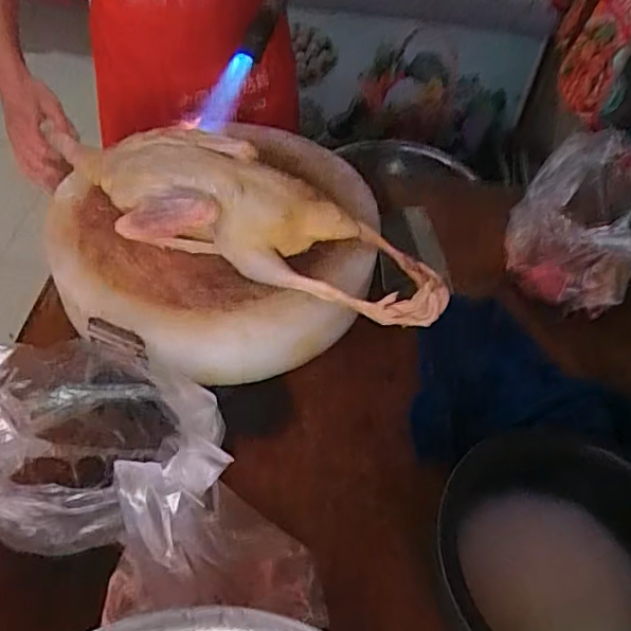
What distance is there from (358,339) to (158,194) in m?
0.291

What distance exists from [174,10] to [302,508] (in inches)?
29.04

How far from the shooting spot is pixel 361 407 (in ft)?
2.275

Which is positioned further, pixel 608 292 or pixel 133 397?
pixel 608 292

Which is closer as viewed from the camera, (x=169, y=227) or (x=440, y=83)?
(x=169, y=227)

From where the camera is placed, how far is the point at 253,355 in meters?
0.669

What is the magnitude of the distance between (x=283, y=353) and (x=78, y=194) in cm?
34.3

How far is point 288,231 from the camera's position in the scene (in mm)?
674

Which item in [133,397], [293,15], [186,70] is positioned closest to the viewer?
[133,397]

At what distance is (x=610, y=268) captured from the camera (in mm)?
734

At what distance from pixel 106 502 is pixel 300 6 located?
1143 mm

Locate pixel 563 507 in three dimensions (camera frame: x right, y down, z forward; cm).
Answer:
(23.1, 17.9, 55.6)

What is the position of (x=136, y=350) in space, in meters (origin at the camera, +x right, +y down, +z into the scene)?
(-0.193, 0.038, 0.642)

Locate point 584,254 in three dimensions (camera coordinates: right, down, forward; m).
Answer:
(0.329, -0.074, 0.731)

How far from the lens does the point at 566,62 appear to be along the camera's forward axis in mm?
1069

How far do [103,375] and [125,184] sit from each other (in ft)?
0.755

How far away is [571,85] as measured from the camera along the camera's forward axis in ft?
3.430

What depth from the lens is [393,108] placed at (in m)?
1.521

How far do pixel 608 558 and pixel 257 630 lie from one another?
0.331 metres

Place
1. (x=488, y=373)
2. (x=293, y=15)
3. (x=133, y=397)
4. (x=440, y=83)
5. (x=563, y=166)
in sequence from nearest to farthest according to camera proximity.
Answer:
(x=133, y=397)
(x=488, y=373)
(x=563, y=166)
(x=293, y=15)
(x=440, y=83)

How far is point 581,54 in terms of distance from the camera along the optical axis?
3.303 feet

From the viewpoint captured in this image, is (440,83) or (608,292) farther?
(440,83)

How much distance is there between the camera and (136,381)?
2.071ft
